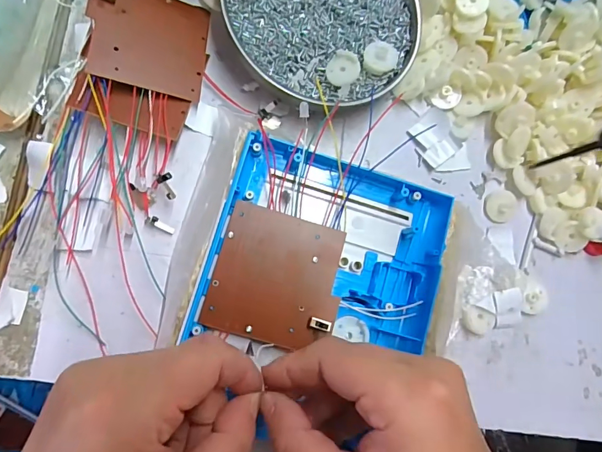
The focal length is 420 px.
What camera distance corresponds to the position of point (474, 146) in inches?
12.40

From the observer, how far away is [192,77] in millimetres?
280

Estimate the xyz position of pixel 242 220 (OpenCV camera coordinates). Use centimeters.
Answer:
(-3.4, -0.3, 24.3)

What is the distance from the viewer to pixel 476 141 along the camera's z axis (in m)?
0.316

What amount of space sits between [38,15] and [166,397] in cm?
25.0

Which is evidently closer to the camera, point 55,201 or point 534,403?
point 55,201

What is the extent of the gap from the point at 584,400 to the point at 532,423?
4.5 cm

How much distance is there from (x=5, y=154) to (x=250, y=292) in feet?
0.549

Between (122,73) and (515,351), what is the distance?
1.058ft

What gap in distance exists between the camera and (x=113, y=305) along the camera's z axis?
0.858ft

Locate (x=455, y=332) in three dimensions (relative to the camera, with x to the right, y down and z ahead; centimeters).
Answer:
(10.8, 7.4, 29.3)

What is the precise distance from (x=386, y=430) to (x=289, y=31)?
25.3cm

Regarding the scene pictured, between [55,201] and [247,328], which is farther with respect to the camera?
[55,201]

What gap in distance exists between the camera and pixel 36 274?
258mm

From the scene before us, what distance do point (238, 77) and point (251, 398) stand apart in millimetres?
210

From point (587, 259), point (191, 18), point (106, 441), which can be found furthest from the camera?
point (587, 259)

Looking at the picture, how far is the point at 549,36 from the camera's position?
30.1 cm

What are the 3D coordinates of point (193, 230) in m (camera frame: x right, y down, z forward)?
(-0.063, 0.003, 0.247)

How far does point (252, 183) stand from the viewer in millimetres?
251

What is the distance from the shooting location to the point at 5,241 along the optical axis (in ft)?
0.813

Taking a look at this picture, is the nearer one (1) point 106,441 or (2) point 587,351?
(1) point 106,441

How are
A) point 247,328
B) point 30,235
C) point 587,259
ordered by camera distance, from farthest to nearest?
1. point 587,259
2. point 30,235
3. point 247,328

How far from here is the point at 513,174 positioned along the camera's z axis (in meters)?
0.310
